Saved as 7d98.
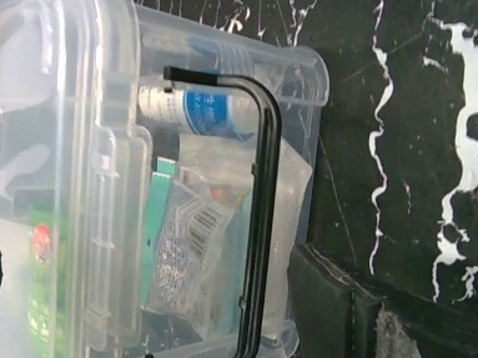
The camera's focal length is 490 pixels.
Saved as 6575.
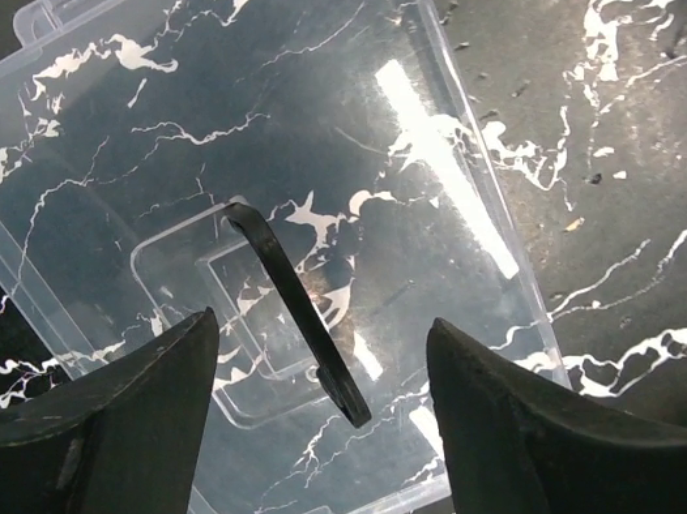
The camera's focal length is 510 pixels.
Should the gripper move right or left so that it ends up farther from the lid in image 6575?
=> Right.
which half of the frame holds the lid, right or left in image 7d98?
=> Left.
